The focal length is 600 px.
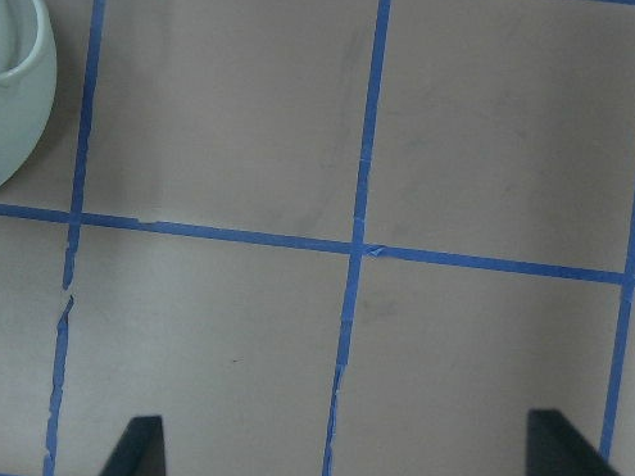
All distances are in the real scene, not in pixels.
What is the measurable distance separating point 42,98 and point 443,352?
38.8 cm

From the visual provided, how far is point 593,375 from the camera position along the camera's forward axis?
53.1 centimetres

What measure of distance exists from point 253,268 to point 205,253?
4.3cm

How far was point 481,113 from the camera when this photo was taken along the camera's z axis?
0.508 meters

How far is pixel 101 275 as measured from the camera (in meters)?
0.513

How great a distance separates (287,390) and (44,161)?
0.950ft

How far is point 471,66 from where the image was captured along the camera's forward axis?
505 mm

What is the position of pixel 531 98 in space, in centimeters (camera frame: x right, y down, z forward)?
(18.2, -11.9, 50.8)

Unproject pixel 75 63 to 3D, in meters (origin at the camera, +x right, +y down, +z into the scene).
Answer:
(-0.207, -0.149, 0.495)

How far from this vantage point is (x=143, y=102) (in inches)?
19.69

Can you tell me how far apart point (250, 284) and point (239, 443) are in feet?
0.462

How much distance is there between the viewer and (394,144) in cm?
50.9

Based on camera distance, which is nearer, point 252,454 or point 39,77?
point 39,77

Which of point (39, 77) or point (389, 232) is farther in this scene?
point (389, 232)

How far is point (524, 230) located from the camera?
518 mm

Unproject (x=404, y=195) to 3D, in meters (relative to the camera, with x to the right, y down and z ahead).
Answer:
(0.075, -0.036, 0.513)

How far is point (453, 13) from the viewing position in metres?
0.500

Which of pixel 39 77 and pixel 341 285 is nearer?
pixel 39 77

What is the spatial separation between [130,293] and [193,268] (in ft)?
0.193

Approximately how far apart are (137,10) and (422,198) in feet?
0.954

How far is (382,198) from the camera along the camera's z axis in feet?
1.683
